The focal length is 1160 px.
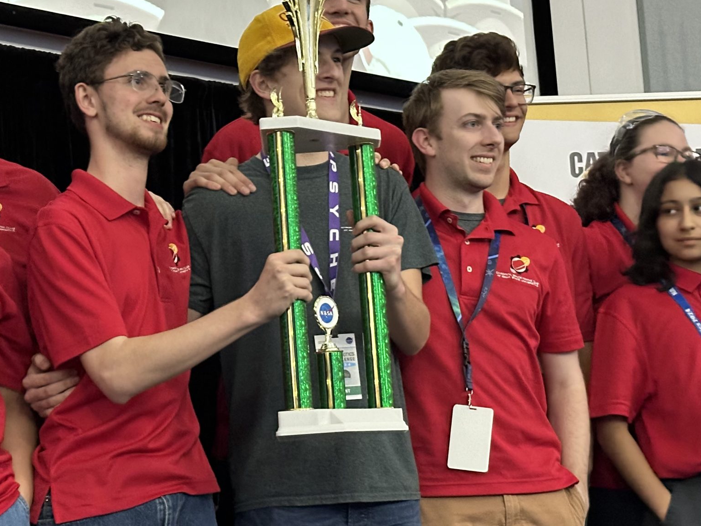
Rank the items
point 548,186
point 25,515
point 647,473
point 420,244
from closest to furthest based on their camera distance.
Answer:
point 25,515
point 420,244
point 647,473
point 548,186

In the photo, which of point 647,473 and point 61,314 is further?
point 647,473

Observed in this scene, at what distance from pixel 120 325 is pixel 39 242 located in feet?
0.85

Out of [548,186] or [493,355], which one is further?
[548,186]

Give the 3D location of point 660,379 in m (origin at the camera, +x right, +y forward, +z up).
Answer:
(0.82, 3.11, -0.31)

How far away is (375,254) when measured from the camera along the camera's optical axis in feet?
7.14

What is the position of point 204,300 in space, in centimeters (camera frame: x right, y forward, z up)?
(-32, 252, -8)

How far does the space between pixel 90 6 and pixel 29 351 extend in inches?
73.6

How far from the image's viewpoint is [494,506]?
263 cm

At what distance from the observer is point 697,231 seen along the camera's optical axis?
10.3ft

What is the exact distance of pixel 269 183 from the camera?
2576 millimetres

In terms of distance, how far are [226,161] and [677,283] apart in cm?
129

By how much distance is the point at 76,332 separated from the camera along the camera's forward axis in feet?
7.23

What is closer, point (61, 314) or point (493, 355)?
point (61, 314)

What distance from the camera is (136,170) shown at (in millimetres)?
2482

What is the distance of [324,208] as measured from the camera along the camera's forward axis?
97.6 inches

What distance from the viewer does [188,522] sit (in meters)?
2.25

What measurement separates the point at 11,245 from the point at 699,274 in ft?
5.98

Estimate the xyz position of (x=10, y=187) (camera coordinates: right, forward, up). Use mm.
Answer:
(-816, 2744, 181)

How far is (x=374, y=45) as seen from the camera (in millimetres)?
4825

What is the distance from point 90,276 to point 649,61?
189 inches

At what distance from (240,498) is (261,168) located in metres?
0.73

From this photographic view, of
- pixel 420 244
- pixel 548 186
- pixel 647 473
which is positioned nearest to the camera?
pixel 420 244
